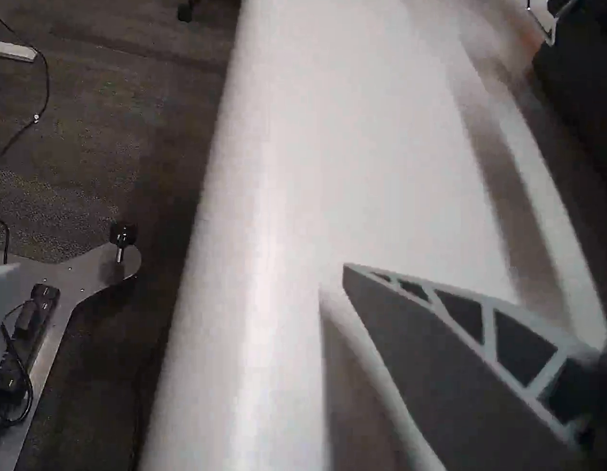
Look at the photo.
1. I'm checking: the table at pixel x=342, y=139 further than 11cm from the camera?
yes
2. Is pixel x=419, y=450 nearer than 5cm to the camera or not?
no
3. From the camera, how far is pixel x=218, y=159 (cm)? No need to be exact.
17cm
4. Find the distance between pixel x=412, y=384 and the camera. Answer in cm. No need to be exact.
10cm
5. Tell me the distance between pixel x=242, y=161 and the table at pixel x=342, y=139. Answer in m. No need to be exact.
0.04m
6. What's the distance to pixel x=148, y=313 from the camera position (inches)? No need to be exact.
41in
